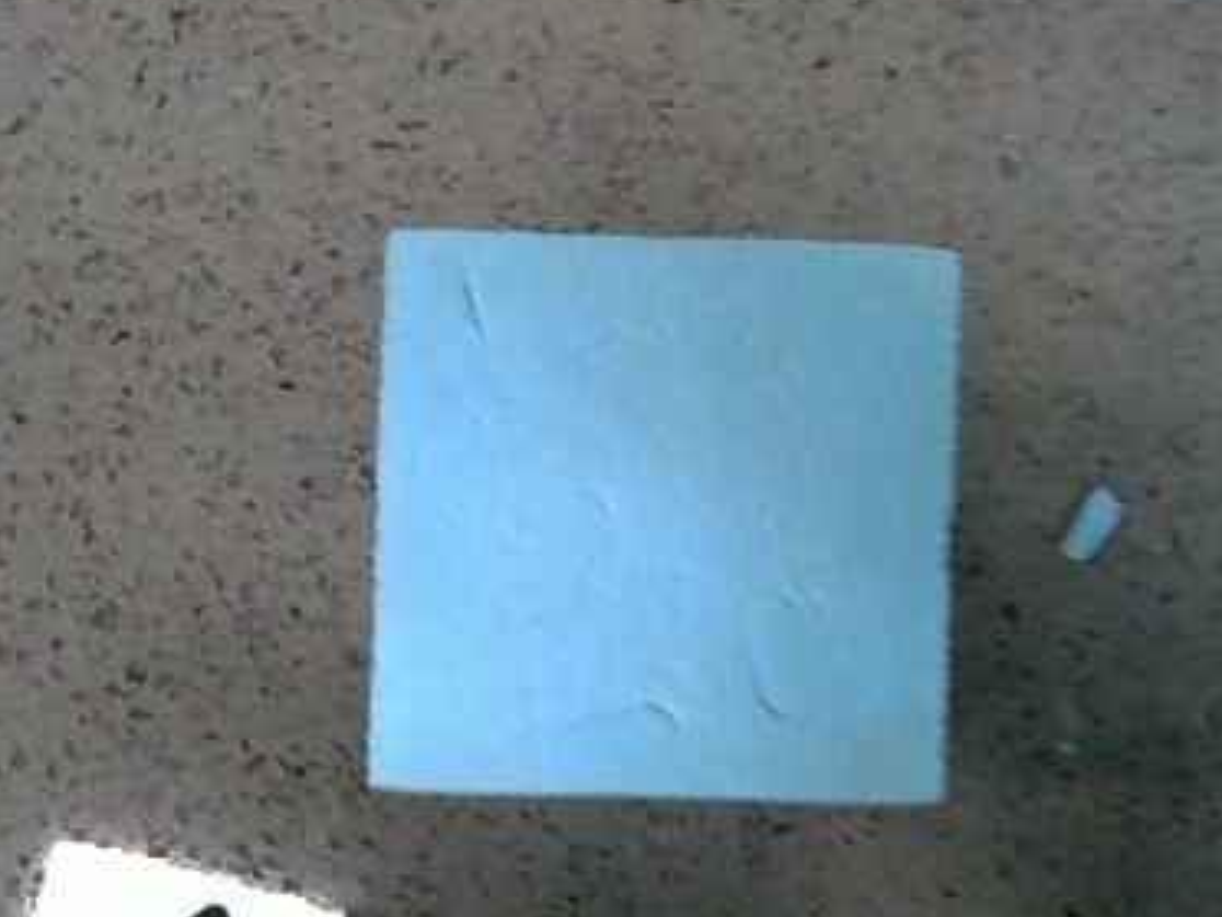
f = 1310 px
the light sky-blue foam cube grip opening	6 centimeters
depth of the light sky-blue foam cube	13 centimeters
